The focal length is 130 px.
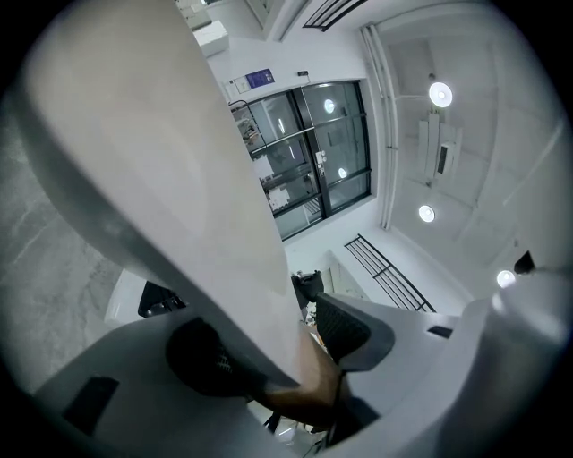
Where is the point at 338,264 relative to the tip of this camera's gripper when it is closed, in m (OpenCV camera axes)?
(1.846, 1.164, 4.217)

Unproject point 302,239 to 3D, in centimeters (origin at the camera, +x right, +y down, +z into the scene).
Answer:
(50.2, 30.1, 377.2)

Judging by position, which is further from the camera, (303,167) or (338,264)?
(338,264)

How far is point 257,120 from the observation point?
7.047ft

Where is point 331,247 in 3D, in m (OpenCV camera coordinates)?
(1.602, 0.634, 4.400)

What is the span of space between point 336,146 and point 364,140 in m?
1.033

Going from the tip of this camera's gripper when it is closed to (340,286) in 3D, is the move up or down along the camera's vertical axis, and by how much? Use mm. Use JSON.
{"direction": "down", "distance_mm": 2261}

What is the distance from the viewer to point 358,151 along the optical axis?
10.423 feet

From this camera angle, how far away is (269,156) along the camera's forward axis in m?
2.605

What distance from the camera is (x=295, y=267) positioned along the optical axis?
14.324ft

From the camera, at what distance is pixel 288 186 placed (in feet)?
10.191

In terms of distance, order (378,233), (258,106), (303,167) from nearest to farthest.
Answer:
(258,106)
(303,167)
(378,233)

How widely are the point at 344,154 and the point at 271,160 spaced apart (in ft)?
6.465

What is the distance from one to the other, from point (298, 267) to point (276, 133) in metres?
3.862

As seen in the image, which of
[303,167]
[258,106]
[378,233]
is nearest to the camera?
[258,106]

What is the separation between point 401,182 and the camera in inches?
122.38

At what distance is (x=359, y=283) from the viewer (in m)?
3.405

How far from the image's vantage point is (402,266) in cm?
313.7

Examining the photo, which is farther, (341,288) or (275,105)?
(341,288)

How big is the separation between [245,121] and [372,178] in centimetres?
387.4

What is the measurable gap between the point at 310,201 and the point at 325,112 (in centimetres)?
224.5

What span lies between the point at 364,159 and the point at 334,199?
1.523m

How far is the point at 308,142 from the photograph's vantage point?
2611 mm

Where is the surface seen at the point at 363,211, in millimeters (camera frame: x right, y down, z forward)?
(2572, -556, 3977)

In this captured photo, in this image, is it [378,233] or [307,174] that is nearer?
[307,174]

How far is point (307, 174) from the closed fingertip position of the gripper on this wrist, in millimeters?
3305

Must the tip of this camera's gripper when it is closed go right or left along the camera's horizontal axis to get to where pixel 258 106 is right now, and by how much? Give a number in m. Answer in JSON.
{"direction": "left", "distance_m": 0.499}
